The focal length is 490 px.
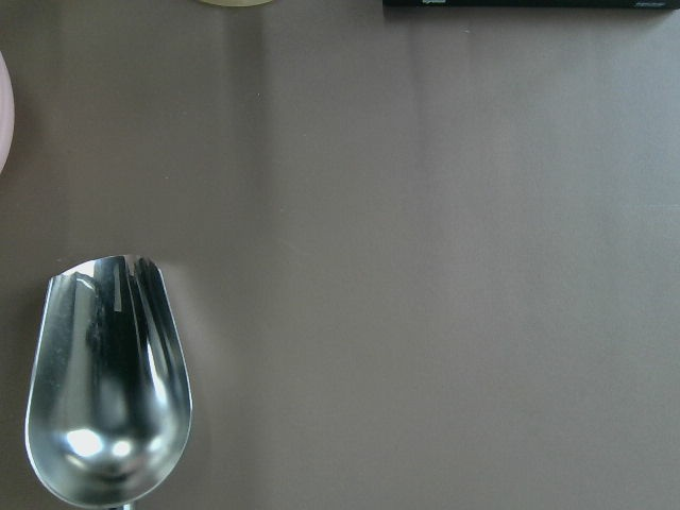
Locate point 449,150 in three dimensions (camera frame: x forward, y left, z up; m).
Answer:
(0.332, -0.073, 0.070)

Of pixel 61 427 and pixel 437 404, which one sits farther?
pixel 437 404

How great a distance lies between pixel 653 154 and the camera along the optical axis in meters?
0.335

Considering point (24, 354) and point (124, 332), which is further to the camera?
point (24, 354)

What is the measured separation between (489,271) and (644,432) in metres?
0.152

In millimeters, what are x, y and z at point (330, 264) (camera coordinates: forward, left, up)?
(328, 7, -7)

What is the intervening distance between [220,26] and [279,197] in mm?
122

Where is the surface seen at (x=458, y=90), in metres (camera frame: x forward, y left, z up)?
(0.333, -0.079, 0.110)

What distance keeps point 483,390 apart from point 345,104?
21.3cm

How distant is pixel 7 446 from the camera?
0.319 m

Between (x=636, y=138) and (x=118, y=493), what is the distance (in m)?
0.402

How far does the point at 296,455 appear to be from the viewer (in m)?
0.324

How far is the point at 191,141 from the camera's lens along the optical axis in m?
0.328

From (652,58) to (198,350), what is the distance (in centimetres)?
36.7

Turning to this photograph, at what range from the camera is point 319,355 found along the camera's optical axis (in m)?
0.326

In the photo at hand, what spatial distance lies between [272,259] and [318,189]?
0.184 ft

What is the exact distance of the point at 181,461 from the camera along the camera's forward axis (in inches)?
12.66

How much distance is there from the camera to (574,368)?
331 millimetres

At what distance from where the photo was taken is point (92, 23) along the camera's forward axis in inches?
12.89

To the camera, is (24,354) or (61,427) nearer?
(61,427)

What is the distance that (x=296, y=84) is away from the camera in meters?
0.330
